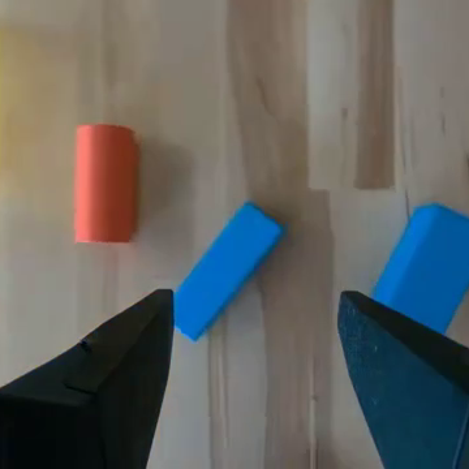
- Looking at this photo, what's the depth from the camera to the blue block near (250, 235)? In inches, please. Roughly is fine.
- About 8 in.
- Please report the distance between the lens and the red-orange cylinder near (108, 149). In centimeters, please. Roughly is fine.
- About 21 cm.
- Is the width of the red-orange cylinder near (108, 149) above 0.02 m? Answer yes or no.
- Yes.
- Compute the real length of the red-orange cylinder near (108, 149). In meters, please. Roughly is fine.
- About 0.06 m.
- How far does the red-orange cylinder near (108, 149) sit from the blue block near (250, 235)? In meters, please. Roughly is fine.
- About 0.08 m.
